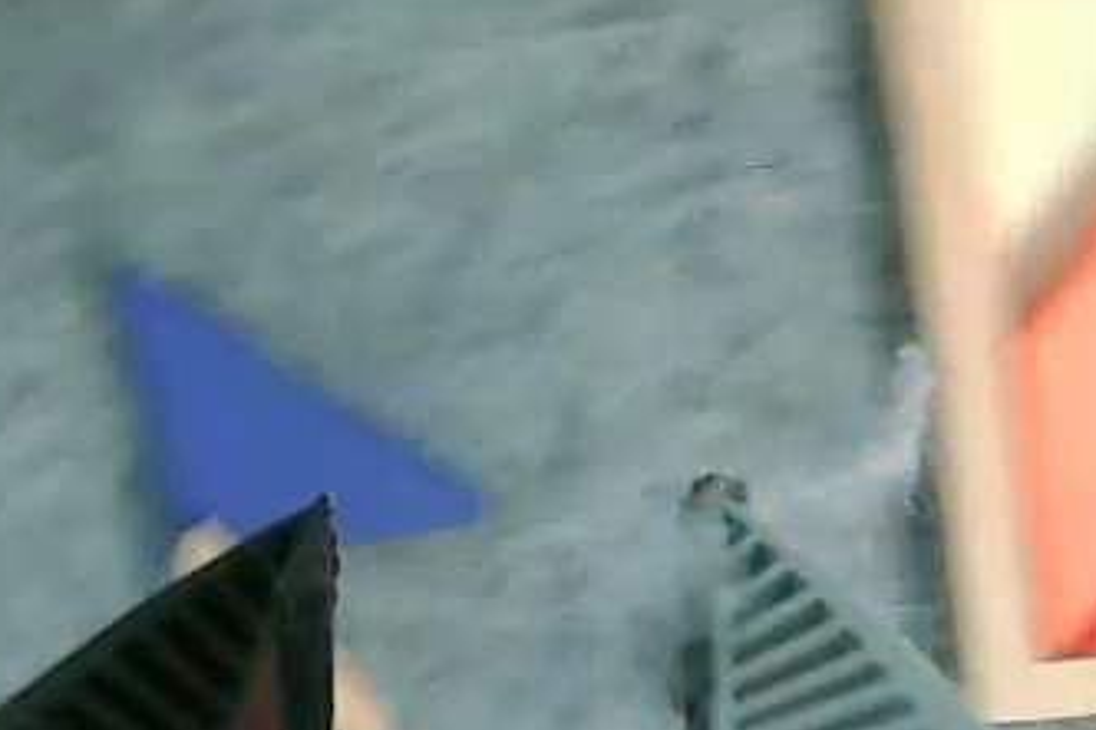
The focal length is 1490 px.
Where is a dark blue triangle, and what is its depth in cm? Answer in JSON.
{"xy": [255, 417], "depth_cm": 22.2}
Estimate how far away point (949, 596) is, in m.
0.225
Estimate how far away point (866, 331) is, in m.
0.217
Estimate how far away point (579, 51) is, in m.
0.210
